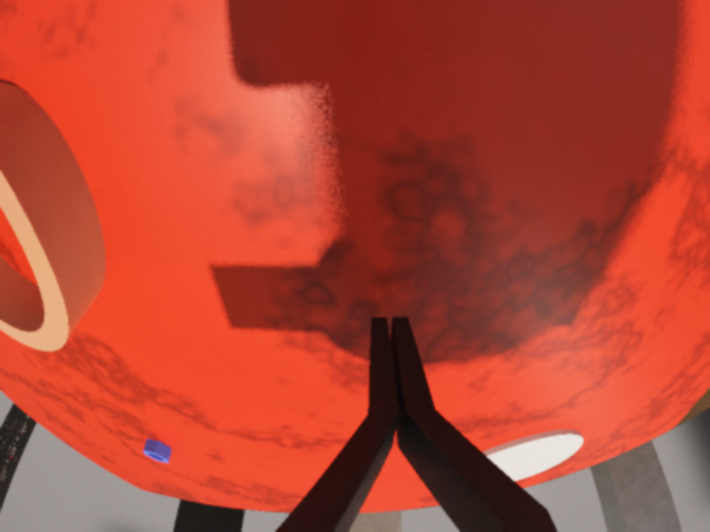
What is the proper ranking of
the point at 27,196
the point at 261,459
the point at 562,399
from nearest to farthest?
the point at 27,196
the point at 562,399
the point at 261,459

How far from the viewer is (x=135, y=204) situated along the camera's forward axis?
0.077 meters

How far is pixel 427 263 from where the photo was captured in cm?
8.8

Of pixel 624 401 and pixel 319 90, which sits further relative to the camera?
pixel 624 401

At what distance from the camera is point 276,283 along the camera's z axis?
0.304 feet

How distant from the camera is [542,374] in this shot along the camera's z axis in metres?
0.122

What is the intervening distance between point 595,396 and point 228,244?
0.625 ft

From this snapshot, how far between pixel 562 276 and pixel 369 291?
6.0 centimetres

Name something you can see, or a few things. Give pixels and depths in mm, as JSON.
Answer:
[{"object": "nut", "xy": [157, 449], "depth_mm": 181}, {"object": "coaster", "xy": [535, 452], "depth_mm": 174}]

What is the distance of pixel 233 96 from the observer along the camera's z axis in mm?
62

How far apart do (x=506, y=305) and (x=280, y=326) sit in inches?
2.82

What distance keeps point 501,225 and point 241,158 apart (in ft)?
0.214

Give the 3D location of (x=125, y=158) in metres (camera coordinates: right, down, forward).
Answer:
(-0.059, -0.028, 0.069)

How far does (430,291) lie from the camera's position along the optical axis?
0.093 metres

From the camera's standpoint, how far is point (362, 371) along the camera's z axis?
118 mm

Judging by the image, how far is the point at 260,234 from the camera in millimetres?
83

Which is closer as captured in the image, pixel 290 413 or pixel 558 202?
pixel 558 202

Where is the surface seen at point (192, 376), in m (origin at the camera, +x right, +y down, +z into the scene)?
(-0.069, 0.047, 0.126)
